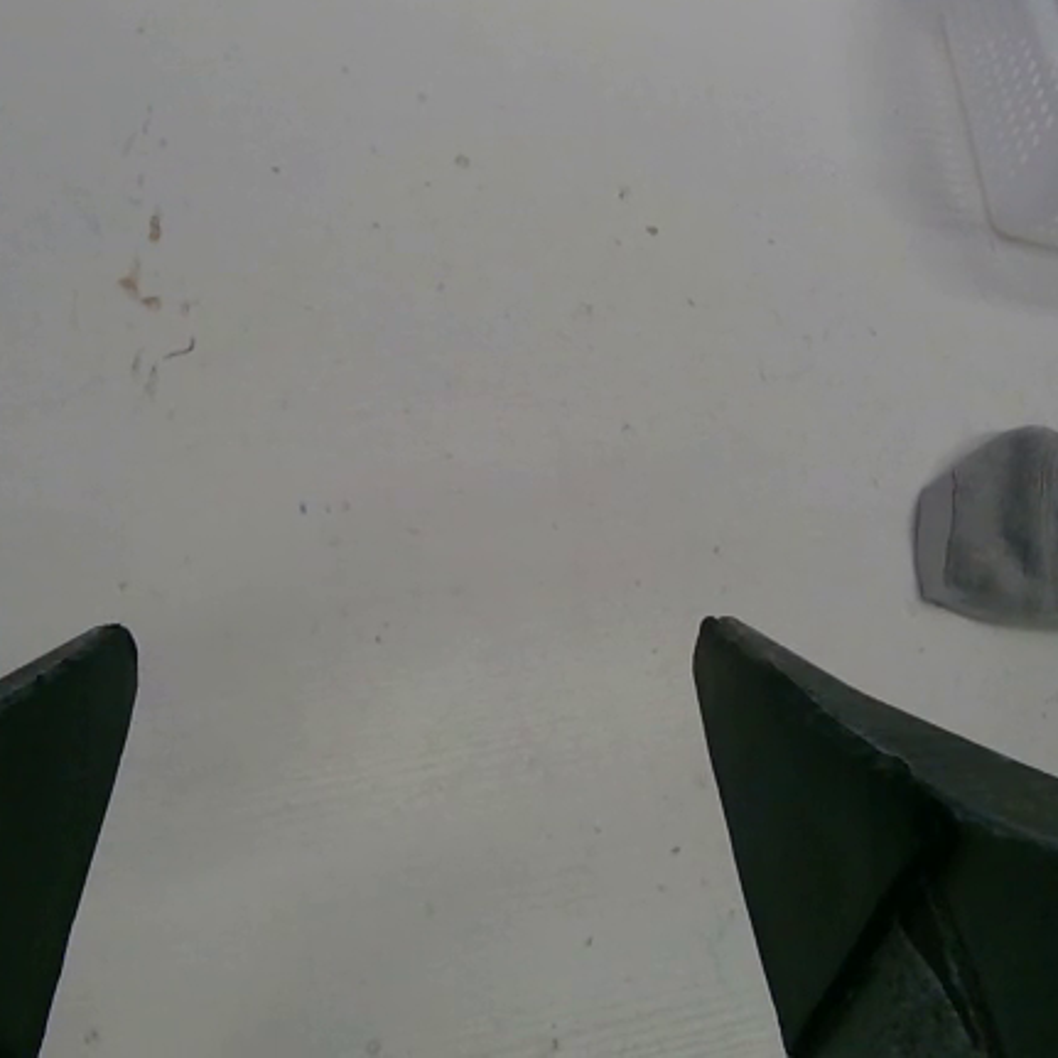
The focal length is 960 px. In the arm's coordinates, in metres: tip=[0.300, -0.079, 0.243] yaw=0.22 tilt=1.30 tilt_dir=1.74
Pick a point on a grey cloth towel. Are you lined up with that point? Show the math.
Grey cloth towel: at (1051, 529)
Going straight down, the gripper lands at: (311, 812)
Gap right in the image ≈ 0.337 m
Gap up in the image ≈ 0.133 m
Image right, in the arm's axes = (cos(yaw), sin(yaw)) = (cos(0.22), sin(0.22)) = (0.976, 0.218)
Image up, in the arm's axes = (-sin(yaw), cos(yaw)) = (-0.218, 0.976)
Move = gap right · image right + gap up · image up = 0.337 · (0.976, 0.218) + 0.133 · (-0.218, 0.976) = (0.300, 0.203) m
Goal = tip + move = (0.300, -0.079) + (0.300, 0.203) = (0.600, 0.124) m
Length of the move = √(0.300² + 0.203²) = 0.362 m
Lined up (within 0.02 m)? 0.362 ≥ 0.02, so no
